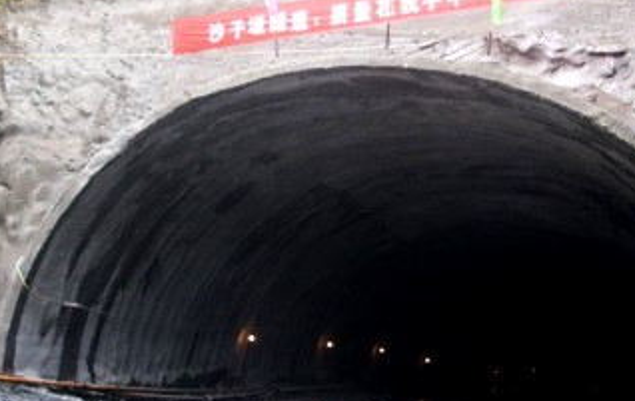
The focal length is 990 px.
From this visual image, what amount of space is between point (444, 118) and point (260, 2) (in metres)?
3.20

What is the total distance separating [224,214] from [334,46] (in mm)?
3135

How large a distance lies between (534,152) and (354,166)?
2843mm

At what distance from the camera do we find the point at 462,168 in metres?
14.4

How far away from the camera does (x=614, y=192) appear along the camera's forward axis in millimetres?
12648

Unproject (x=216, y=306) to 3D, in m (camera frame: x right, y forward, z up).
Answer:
(-1.53, 15.55, -1.62)

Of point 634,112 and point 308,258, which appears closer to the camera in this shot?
point 634,112

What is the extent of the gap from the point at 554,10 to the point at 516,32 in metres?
0.54

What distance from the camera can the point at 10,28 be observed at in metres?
13.8

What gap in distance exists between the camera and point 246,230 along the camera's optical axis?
14.8m

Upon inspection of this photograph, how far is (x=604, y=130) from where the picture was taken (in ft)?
32.2

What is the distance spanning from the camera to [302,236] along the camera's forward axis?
16189mm

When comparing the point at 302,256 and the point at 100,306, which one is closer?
the point at 100,306

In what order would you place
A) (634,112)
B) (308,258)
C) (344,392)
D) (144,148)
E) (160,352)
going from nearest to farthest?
(634,112), (144,148), (160,352), (308,258), (344,392)

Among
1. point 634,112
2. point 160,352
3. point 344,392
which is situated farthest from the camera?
point 344,392

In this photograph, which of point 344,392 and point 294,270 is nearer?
point 294,270

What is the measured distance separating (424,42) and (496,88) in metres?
1.27

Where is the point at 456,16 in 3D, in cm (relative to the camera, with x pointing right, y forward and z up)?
(165, 1155, 218)

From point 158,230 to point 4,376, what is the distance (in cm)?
264

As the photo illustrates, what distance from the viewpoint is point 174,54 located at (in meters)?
12.9

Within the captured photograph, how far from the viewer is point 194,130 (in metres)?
11.8

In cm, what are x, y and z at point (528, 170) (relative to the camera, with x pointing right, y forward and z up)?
(295, 1364, 42)

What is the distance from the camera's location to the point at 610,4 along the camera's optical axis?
35.5ft
